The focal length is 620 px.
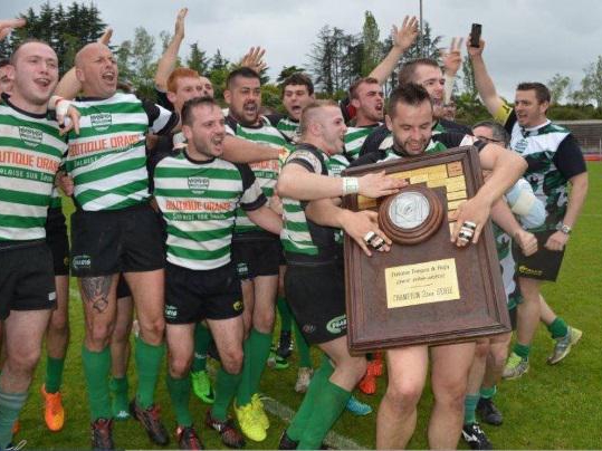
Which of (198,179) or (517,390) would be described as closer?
(198,179)

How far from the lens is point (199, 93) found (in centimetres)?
495

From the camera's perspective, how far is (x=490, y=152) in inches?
130

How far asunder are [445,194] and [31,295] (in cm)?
243

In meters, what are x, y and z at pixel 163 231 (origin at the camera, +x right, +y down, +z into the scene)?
(-0.92, 0.04, 4.21)

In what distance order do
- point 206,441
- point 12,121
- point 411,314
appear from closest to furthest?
1. point 411,314
2. point 12,121
3. point 206,441

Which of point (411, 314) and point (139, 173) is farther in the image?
point (139, 173)

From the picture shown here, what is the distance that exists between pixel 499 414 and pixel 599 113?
7398 cm

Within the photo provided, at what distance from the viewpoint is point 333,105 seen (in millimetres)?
3883

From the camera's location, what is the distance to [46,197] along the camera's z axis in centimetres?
377

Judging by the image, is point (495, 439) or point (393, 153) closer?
point (393, 153)

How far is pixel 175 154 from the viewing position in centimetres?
409

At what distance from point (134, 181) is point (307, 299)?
53.3 inches

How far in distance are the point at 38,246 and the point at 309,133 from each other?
176cm

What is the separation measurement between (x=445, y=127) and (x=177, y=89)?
6.92 feet

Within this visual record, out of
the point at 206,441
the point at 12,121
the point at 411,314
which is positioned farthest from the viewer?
the point at 206,441

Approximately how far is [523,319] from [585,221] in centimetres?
994

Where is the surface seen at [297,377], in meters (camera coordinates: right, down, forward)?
(-0.03, 1.32, 5.40)

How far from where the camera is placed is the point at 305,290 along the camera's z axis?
3.78 meters

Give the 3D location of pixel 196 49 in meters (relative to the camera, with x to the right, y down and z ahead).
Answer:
(-12.19, -20.44, 72.64)

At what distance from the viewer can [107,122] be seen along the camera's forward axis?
13.0ft

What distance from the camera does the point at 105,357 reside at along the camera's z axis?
13.4ft

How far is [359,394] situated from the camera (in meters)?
5.03
